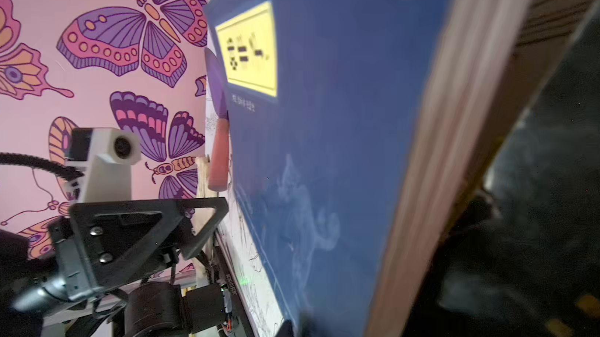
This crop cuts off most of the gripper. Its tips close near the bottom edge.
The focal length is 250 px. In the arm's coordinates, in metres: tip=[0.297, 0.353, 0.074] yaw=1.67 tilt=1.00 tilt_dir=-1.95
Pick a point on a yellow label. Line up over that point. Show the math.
Yellow label: pixel (246, 34)
Going straight down, the gripper lands at: (328, 334)
Offset right in the picture ≈ -0.033 m
Offset up in the picture ≈ 0.112 m
Picture right, in the arm's axes = (cos(yaw), sin(yaw)) = (cos(1.67), sin(1.67)) = (-0.099, 0.995)
Picture up, in the arm's axes = (-sin(yaw), cos(yaw)) = (-0.995, -0.099)
Move = offset right × picture right + offset up × picture up = -0.033 × (-0.099, 0.995) + 0.112 × (-0.995, -0.099) = (-0.108, -0.044) m
Goal = tip + move = (0.297, 0.353) + (-0.108, -0.044) = (0.189, 0.309) m
Length of the move = √((-0.108)² + (-0.044)²) = 0.117 m
Lined up before moving (within 0.02 m)? 0.117 ≥ 0.02, so no
